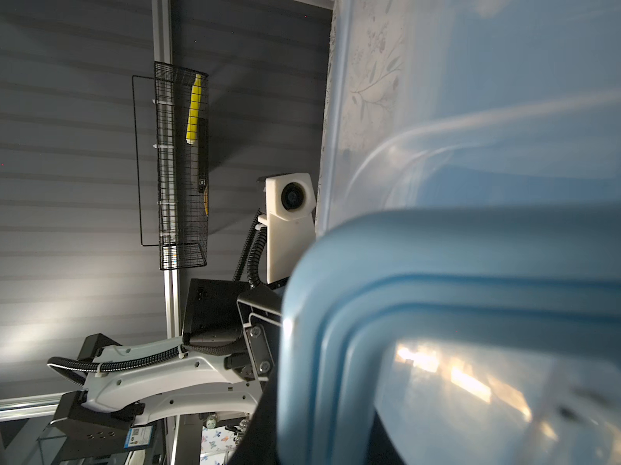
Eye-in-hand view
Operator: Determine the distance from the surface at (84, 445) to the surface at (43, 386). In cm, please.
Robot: ~53.2 cm
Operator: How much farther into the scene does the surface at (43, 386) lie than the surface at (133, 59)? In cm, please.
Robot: ~14.3 cm
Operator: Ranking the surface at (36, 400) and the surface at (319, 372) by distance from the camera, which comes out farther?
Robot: the surface at (36, 400)
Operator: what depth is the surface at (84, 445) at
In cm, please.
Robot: ~37.0 cm
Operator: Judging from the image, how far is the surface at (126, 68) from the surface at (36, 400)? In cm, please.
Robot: ~82.8 cm
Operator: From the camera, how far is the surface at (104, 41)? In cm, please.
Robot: ~55.2 cm
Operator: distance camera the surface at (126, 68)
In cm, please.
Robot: ~57.2 cm
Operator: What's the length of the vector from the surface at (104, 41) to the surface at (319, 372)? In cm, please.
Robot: ~77.2 cm
